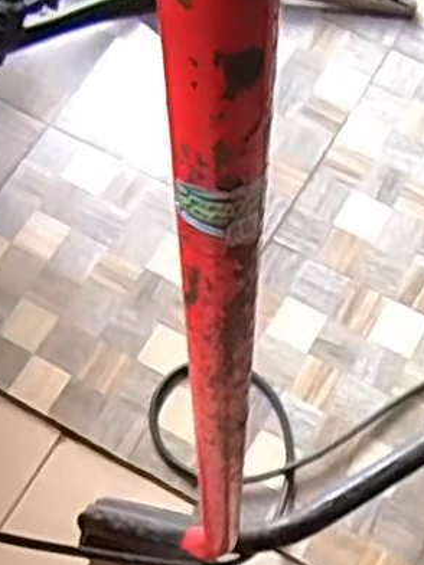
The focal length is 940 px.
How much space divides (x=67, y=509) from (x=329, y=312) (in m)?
0.456

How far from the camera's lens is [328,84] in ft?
4.943

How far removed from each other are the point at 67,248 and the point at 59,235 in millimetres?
24

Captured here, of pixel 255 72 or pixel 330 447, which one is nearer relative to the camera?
pixel 255 72

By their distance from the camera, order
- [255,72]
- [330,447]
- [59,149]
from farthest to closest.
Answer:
[59,149] > [330,447] > [255,72]

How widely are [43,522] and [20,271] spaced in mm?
375

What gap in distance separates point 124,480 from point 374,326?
0.409 metres

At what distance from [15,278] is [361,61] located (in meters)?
0.648

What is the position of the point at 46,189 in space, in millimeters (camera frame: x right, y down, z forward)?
(-250, -140, 1442)

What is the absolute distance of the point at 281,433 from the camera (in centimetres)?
125.2

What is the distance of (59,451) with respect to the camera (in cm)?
126.0

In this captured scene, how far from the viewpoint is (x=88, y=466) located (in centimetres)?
125.2

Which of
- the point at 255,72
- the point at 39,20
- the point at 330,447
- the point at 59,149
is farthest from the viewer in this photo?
the point at 59,149

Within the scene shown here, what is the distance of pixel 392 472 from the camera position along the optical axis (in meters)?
1.133

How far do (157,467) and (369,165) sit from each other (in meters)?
0.560

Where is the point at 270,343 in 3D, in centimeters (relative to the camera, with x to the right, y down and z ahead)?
(8.2, 8.7, 131.7)

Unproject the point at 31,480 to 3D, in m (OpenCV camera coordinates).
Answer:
(-0.242, 0.265, 1.241)

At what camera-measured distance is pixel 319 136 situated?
1458 mm

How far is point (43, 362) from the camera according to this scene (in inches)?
51.71

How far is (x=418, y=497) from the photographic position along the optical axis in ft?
3.941

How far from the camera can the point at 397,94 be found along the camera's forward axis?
148.7 cm

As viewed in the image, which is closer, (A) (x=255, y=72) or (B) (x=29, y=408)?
(A) (x=255, y=72)
